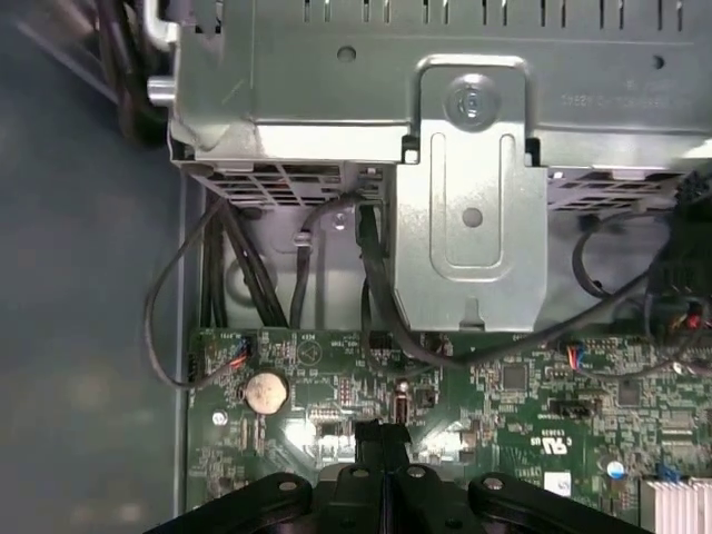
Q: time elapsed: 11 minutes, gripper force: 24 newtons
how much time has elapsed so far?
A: 11 minutes have elapsed.
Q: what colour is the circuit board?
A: the circuit board is green.
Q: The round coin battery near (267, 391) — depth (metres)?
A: 0.21 metres
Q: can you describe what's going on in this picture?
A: it's a view of some opened-up electronics, with a big metal casing at the top and a circuit board below it. several dark cables run between them, and a black gripper is reaching in from the bottom edge. a plain dark surface fills the left side.
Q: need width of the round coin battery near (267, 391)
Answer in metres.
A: 0.02 metres
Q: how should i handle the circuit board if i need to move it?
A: hold it by the edges, gently
